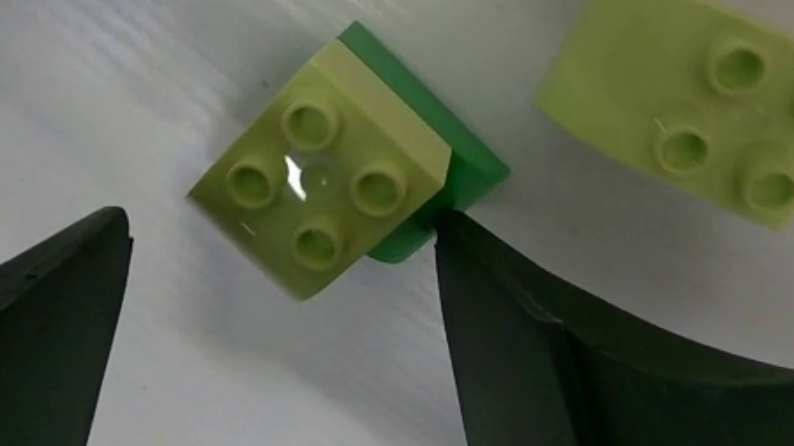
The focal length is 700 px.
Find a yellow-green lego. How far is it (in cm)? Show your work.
Pixel: (692, 92)
Edges: (665, 181), (739, 15)
Span in pixels = sqrt((739 - 665)^2 + (181 - 15)^2) = 182 px
Real span ≈ 3.0 cm
Depth = focal length * real span / span in pixels = 700 * 3.0 / 182 = 11.5 cm
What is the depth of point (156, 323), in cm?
19.3
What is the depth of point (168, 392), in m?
0.200
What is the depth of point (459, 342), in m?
0.124
